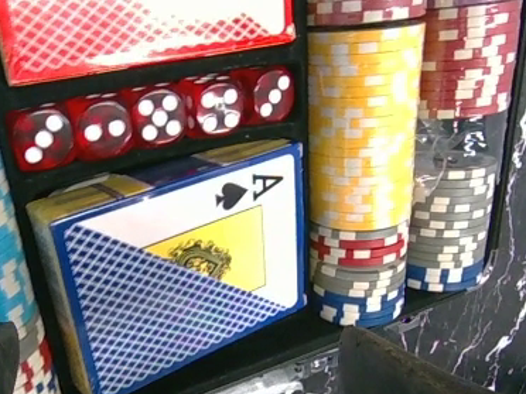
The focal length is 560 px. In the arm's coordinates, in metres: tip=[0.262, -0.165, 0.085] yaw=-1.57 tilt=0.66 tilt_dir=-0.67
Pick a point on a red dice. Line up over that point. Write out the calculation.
Red dice: at (43, 130)
Where the gripper would land: (133, 295)
Offset right in the image: about -0.023 m
Offset up in the image: about 0.051 m
Image right, in the arm's axes = (cos(yaw), sin(yaw)) = (cos(-1.57), sin(-1.57)) = (0.001, -1.000)
Image up, in the arm's axes = (-sin(yaw), cos(yaw)) = (1.000, 0.001)
Move = offset right * image right + offset up * image up = -0.023 * (0.001, -1.000) + 0.051 * (1.000, 0.001) = (0.051, 0.023) m
New position = tip + move = (0.262, -0.165) + (0.051, 0.023) = (0.313, -0.142) m
Distance to move = sqrt(0.051^2 + 0.023^2) = 0.056 m
Already lined up (within 0.02 m)? 0.056 >= 0.02, so no
